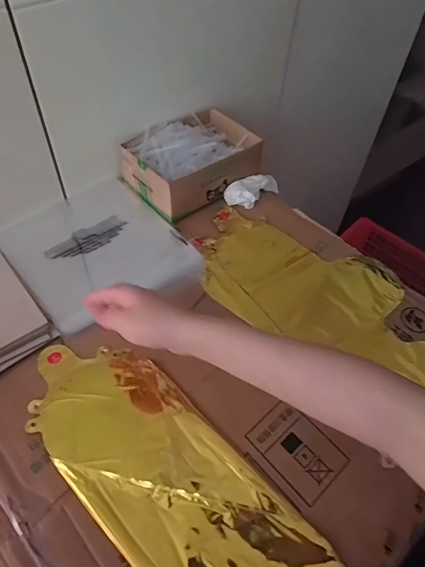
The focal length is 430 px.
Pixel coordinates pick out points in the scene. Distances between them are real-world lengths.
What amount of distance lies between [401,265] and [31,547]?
3.151ft

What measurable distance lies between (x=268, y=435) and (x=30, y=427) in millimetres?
247

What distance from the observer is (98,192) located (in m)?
0.66

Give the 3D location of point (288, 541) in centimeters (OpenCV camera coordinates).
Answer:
(7.0, 23.9, 39.5)

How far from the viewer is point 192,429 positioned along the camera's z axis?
17.50 inches

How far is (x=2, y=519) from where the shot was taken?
15.35 inches

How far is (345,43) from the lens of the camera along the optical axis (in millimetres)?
941

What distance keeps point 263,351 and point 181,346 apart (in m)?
0.08

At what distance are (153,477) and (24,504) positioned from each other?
12.0 centimetres

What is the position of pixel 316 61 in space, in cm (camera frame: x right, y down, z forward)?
(24.6, -52.3, 100.4)

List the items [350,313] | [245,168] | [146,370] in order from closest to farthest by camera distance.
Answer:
[146,370], [350,313], [245,168]

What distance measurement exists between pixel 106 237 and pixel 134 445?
0.963ft

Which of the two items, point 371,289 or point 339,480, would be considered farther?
point 371,289

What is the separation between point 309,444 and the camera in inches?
17.78

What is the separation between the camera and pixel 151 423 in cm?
44.7

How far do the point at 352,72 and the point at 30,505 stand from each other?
1050 mm

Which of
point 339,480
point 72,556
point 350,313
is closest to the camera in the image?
point 72,556

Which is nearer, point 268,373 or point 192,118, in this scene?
point 268,373

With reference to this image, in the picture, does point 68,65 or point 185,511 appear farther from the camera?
point 68,65

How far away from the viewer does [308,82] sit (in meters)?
1.06

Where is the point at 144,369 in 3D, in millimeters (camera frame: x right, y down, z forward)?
(-77, 97, 484)

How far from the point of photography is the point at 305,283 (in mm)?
589

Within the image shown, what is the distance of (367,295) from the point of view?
57.0 centimetres
